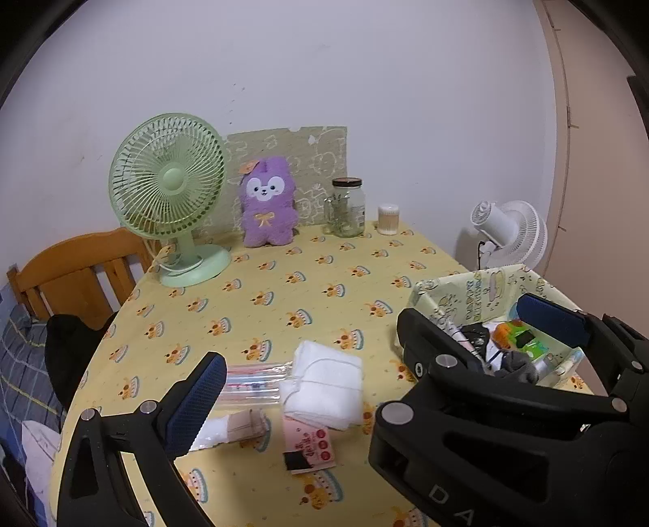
(1) What's nearer the camera in this picture, the worktop at (x=283, y=291) or the folded white cloth at (x=324, y=381)?
A: the folded white cloth
B: the worktop
Solution: A
(2) Can you tell how far the point at (x=284, y=217) is from the camera?
A: 0.374 metres
B: 0.550 metres
Solution: B
(3) How far is the point at (x=356, y=243) from where the picture was taken?
A: 0.377 metres
B: 0.567 metres
Solution: B
